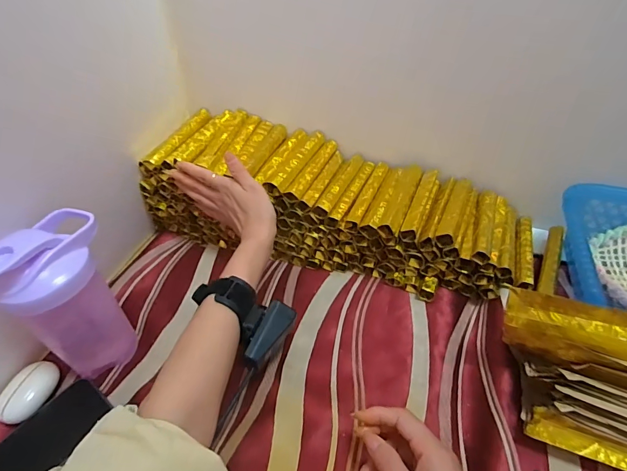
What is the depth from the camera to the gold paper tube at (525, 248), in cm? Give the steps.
Opposite edges: (526, 217), (524, 288)
True size across the line of sight: about 9.3 cm
Size in pixels = sqrt((526 - 524)^2 + (288 - 217)^2) = 71 px
Focal length: about 380 px
Depth = focal length * true size / size in pixels = 380 * 9.3 / 71 = 49.8 cm
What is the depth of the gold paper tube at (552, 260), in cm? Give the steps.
Opposite edges: (557, 226), (544, 293)
True size across the line of sight: about 8.5 cm
Size in pixels = sqrt((557 - 544)^2 + (293 - 226)^2) = 68 px
Depth = focal length * true size / size in pixels = 380 * 8.5 / 68 = 47.5 cm
